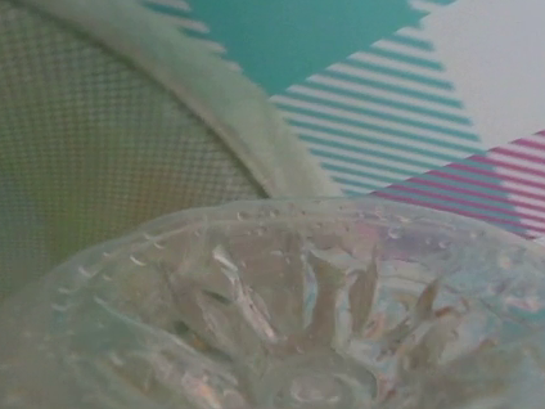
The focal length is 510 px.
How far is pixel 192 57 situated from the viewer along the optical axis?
0.165 m

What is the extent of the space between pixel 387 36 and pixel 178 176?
0.120 metres

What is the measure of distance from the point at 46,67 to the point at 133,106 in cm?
2.7

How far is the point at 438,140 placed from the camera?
10.88 inches

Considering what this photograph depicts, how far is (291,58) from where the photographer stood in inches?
10.03

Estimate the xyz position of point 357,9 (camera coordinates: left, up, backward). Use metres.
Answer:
(-0.039, 0.087, -0.231)

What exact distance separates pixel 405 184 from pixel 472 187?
0.040 meters

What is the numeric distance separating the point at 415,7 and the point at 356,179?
0.359ft

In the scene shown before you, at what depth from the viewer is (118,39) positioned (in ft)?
0.490

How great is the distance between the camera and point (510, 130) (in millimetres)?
263

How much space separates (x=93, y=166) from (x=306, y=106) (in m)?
0.124

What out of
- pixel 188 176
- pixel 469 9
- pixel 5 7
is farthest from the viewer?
pixel 469 9

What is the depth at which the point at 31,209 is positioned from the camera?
213 millimetres

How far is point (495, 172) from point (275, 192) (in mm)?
159

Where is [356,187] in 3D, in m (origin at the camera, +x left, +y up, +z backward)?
(-0.052, 0.010, -0.311)

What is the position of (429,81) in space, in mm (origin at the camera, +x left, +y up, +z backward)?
(-78, 61, -251)

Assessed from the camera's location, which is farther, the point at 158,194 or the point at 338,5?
the point at 338,5

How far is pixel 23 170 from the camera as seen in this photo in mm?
192

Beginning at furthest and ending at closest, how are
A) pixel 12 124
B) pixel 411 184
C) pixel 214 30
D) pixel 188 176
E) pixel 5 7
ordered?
pixel 411 184 > pixel 214 30 > pixel 188 176 > pixel 12 124 > pixel 5 7

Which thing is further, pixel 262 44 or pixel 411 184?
pixel 411 184

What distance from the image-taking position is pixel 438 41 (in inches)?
9.25

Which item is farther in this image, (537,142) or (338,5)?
(537,142)

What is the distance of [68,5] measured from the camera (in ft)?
0.451
